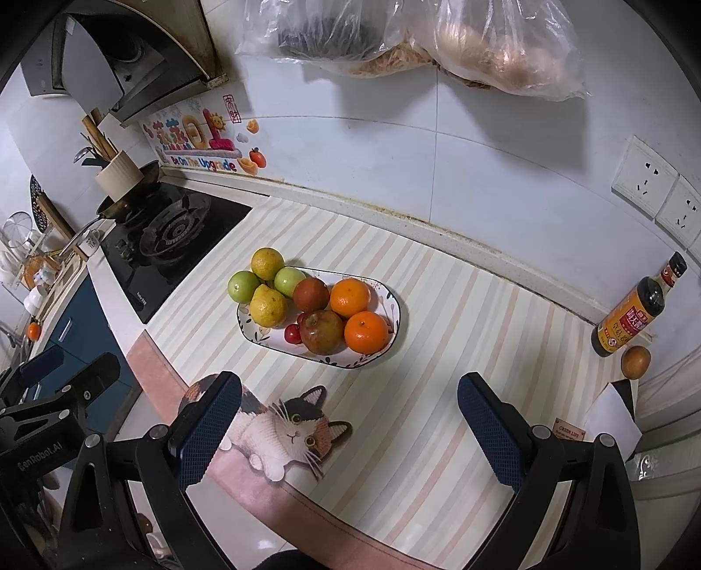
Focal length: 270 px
The vector from the striped mat near column 416, row 387 to the oval plate near column 397, row 316 has a length of 10.9 centimetres.
The z-distance from the camera to the oval plate near column 397, row 316 is 39.7 centimetres.
Looking at the striped mat near column 416, row 387 and point column 218, row 118, what sits nearer the lens is the striped mat near column 416, row 387.
Depth comparison of point column 276, row 236 and point column 568, row 208: the farther is point column 276, row 236.
Looking through the camera, point column 129, row 370 is about 108.2 centimetres away.
The distance from the camera to point column 434, row 371 is 37.1 centimetres.
